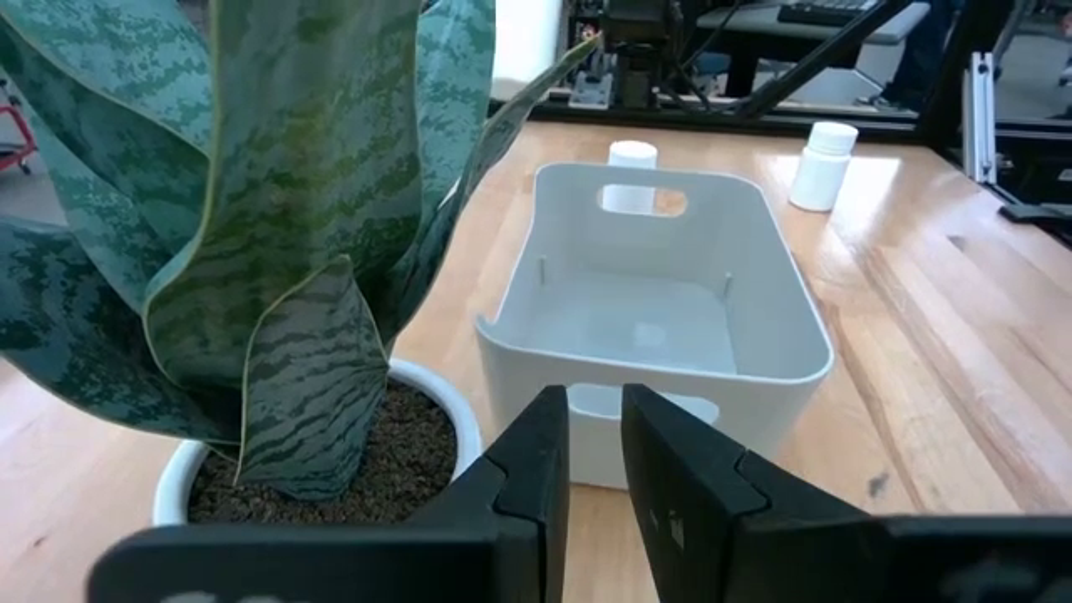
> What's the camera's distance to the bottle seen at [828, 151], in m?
about 0.454 m
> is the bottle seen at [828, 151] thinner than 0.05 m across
yes
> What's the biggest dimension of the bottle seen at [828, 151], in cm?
about 7.5 cm
